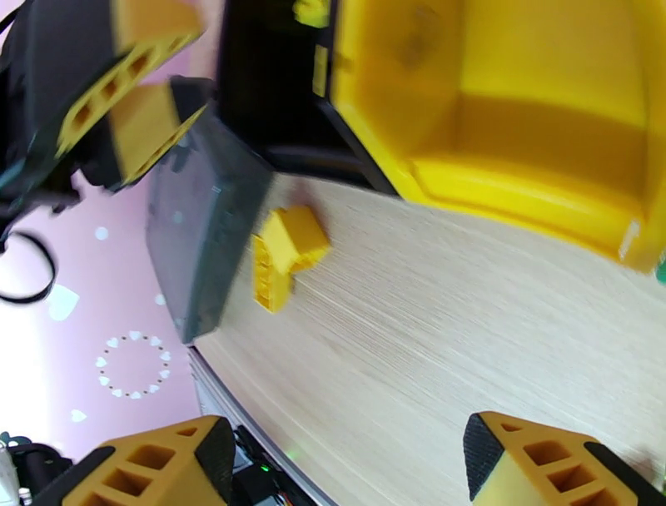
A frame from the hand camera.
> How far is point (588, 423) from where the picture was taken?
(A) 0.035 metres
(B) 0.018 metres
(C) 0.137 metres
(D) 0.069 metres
C
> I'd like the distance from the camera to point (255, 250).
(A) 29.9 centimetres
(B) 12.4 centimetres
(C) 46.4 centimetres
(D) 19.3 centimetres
A
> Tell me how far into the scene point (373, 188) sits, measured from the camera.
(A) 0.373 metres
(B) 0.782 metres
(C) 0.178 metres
C
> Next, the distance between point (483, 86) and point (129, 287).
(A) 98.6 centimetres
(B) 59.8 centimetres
B
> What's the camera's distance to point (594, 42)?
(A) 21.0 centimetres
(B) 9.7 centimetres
B
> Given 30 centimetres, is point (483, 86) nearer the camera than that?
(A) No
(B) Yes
B
